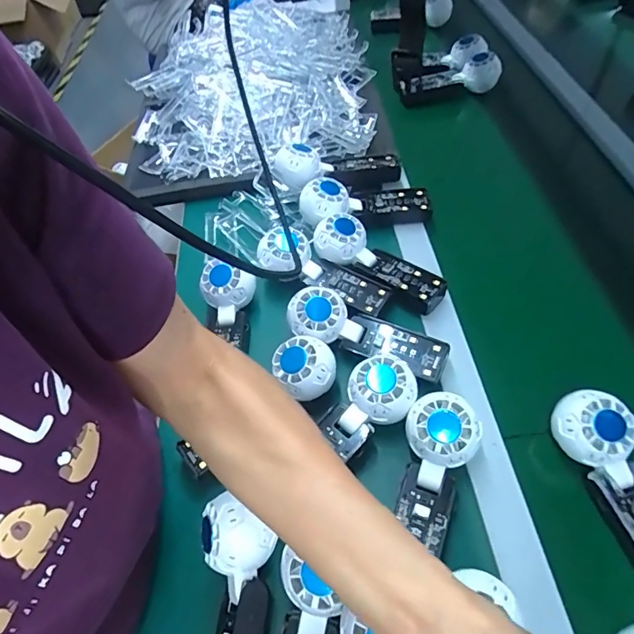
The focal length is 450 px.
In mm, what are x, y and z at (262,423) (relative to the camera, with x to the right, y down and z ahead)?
(-33, 64, 270)

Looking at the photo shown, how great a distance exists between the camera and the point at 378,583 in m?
0.23

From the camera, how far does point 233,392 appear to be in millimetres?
278

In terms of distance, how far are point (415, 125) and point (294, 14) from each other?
0.36 meters

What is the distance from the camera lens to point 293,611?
341mm

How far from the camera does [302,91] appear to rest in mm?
799

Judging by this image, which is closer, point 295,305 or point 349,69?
point 295,305

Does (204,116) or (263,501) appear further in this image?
(204,116)

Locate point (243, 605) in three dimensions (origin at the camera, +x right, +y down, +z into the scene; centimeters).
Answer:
(-5.5, 21.3, 33.4)

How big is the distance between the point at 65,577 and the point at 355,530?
0.14 metres

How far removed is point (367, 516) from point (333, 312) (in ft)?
0.83

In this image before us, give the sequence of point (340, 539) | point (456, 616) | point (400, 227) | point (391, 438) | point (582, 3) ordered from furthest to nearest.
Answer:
point (582, 3), point (400, 227), point (391, 438), point (340, 539), point (456, 616)

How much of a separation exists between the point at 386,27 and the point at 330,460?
1.14m

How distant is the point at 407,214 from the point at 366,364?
0.27 m

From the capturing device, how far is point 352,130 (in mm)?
714

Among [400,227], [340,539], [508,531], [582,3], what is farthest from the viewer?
[582,3]

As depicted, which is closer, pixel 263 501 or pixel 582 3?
pixel 263 501

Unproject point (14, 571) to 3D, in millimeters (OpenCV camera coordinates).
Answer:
(-111, 93, 166)

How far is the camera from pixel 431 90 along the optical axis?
840mm

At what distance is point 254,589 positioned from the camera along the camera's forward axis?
1.117 ft

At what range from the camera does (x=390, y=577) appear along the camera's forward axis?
226mm

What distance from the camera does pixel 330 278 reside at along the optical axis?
1.750 feet

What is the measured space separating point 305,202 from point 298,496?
0.41 m
